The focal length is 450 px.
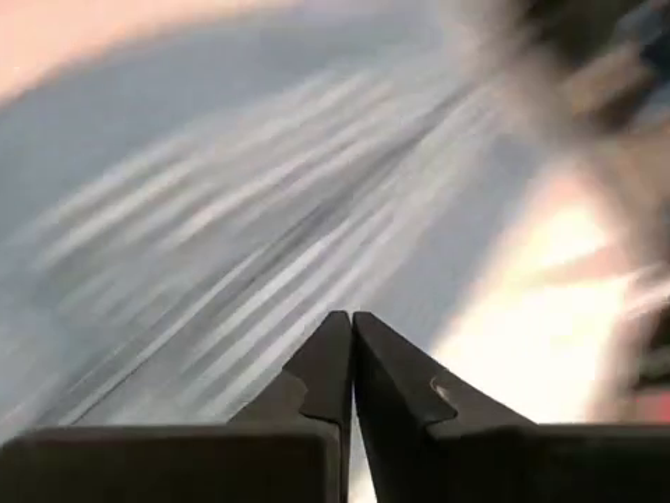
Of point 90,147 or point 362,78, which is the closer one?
point 90,147

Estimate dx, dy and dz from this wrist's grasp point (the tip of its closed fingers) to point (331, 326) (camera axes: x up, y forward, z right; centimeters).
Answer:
(0.4, -1.4, -0.4)

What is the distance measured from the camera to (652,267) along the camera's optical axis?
1.891ft

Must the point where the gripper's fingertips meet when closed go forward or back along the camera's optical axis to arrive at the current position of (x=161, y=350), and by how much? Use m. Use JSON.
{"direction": "forward", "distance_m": 0.126}

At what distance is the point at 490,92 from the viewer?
0.482m

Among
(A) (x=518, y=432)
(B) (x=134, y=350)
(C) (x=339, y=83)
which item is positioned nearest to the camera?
(A) (x=518, y=432)

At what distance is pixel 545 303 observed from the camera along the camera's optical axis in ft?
1.452

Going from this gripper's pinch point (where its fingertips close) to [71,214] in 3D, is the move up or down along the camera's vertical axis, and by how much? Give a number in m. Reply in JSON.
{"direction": "up", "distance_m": 0.039}

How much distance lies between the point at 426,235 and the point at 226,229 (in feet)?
0.535

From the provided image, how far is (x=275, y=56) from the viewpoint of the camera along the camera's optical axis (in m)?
0.334

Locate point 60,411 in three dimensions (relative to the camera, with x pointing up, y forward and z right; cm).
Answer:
(-7.4, 20.0, -12.7)

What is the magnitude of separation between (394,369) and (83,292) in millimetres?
203

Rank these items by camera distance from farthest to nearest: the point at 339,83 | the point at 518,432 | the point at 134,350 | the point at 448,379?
the point at 339,83
the point at 134,350
the point at 448,379
the point at 518,432

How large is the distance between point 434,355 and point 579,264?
0.243m

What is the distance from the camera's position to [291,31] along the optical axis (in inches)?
13.74

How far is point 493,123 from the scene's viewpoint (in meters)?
0.463

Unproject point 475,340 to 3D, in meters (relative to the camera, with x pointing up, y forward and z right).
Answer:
(-0.073, 0.379, 0.115)

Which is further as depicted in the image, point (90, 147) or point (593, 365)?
point (593, 365)

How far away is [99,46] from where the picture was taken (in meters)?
0.268

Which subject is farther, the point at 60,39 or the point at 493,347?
the point at 493,347

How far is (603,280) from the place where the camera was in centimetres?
50.9

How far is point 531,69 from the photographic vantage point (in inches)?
21.33

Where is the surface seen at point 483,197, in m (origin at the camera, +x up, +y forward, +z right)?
(0.049, 0.418, 0.134)

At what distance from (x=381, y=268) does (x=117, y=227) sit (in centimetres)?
17.8

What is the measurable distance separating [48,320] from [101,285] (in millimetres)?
30

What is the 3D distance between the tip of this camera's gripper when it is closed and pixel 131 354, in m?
0.165

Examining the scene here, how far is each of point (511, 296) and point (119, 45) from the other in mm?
370
